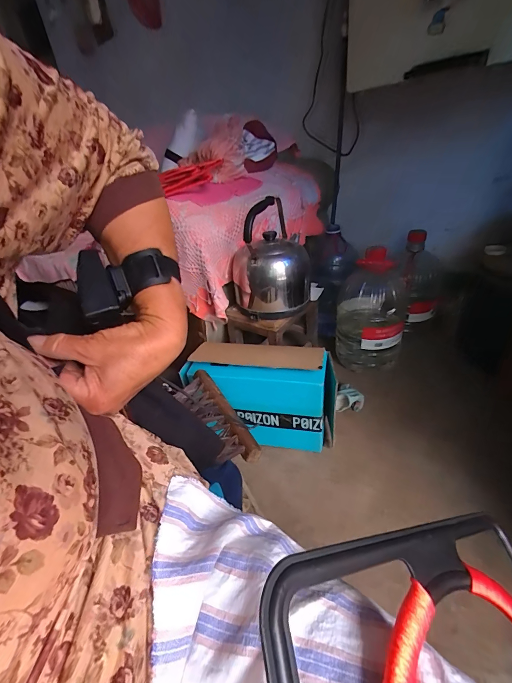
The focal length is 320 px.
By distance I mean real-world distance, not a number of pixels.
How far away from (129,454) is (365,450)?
2.541 feet

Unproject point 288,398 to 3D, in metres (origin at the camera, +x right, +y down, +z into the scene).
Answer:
(0.081, 0.145, 0.807)

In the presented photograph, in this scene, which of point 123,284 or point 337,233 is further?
point 337,233

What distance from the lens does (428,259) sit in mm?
1200

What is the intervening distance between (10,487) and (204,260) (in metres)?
0.766

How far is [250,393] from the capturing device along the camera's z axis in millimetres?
825

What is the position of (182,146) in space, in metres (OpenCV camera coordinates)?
(-0.274, -0.730, 1.195)

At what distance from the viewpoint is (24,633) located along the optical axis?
132 mm

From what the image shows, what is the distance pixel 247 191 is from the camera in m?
1.041

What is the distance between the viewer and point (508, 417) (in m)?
0.891

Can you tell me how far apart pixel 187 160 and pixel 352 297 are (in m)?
0.809

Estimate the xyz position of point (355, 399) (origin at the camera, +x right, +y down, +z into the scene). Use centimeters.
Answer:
(31.4, 18.3, 101.0)

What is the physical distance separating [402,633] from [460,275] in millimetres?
1253

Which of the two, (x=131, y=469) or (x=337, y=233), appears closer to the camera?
(x=131, y=469)

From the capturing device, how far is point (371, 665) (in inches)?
7.17

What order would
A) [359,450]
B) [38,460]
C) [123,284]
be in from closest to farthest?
[38,460] → [123,284] → [359,450]

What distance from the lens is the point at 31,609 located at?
13.4 centimetres

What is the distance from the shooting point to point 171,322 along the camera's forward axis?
0.291 meters

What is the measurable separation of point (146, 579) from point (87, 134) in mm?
335

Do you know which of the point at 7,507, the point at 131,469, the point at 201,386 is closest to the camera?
the point at 7,507

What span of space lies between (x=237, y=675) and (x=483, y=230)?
1370 mm

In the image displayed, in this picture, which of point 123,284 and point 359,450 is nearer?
point 123,284

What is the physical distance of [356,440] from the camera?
3.055 ft
